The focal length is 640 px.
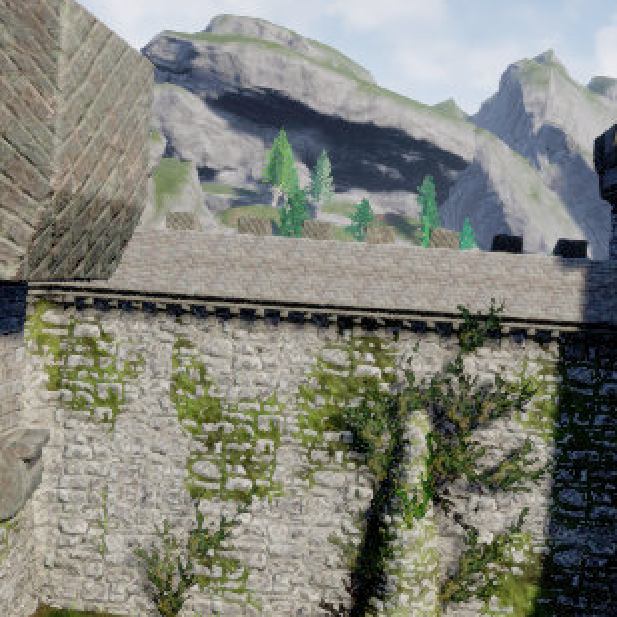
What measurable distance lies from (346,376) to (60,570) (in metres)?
14.3

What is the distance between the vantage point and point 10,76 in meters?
4.16

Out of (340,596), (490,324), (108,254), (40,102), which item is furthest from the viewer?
(340,596)

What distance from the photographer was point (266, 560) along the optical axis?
27.4 metres

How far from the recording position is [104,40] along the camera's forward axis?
14.9 feet

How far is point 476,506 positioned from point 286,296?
11521 mm

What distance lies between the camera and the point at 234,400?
2720 cm

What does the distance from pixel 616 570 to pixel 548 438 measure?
19.8 ft

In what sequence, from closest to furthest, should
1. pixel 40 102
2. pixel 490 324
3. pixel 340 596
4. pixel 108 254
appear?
pixel 40 102
pixel 108 254
pixel 490 324
pixel 340 596

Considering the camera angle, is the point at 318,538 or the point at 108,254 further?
the point at 318,538

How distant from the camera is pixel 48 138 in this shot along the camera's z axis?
414 cm

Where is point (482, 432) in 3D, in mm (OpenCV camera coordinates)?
(7212, 5011, 25616)

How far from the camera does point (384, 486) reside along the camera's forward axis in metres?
26.3

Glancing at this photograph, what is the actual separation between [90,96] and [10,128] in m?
0.55

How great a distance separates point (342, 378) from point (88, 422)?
10.6 m

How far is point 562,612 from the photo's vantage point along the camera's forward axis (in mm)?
25513

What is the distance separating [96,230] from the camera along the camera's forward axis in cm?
493

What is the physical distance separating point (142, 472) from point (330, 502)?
7.84m

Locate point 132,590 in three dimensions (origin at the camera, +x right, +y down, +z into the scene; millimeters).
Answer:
(-6948, 11504, 28345)

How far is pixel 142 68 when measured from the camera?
17.0 ft

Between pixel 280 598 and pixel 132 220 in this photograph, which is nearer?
pixel 132 220

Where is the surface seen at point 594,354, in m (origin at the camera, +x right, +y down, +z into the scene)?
(11.67, 1.85, 24.69)

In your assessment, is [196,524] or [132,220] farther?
[196,524]
